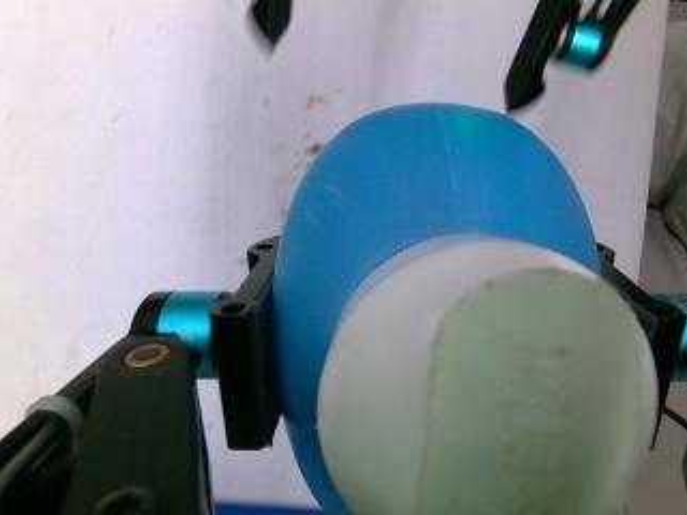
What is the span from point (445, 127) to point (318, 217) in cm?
2.9

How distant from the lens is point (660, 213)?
478 mm

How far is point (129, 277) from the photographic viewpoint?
1.137 ft

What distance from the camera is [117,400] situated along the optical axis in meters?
0.067

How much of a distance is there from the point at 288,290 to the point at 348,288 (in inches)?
0.57

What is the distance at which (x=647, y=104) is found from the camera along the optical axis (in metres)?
0.311

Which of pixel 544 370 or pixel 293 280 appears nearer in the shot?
pixel 544 370

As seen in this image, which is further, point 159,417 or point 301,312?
point 301,312

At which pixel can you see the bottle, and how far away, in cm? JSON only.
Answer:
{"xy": [424, 181], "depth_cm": 8.0}

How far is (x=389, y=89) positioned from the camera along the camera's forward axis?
1.056ft

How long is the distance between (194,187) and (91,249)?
0.284 feet

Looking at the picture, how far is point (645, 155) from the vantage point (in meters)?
0.314

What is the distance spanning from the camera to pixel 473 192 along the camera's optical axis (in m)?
0.078

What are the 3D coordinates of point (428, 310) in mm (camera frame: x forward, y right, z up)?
(57, 11, -6)

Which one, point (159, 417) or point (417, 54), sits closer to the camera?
point (159, 417)

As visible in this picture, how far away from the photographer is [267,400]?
8.9cm

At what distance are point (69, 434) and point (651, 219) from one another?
55.3cm

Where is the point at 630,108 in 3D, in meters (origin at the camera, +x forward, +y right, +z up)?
(0.312, 0.203, 0.106)
